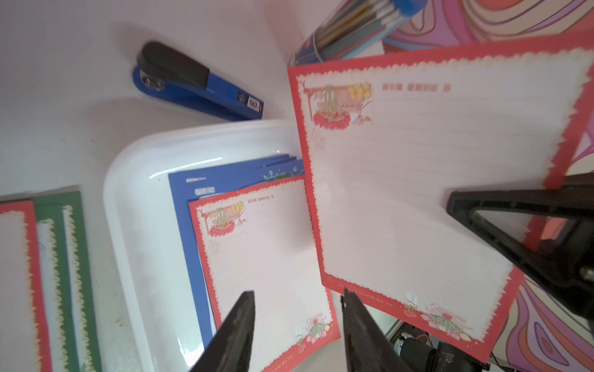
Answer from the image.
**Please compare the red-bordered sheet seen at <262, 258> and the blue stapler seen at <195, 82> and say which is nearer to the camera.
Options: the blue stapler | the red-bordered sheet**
the blue stapler

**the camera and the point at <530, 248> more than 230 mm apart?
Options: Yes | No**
No

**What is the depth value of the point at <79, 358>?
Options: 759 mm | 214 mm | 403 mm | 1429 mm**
214 mm

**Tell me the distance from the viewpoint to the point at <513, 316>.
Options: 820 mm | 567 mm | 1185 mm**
567 mm

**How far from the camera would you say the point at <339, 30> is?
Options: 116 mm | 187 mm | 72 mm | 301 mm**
301 mm

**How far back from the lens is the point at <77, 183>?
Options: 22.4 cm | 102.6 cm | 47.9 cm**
22.4 cm

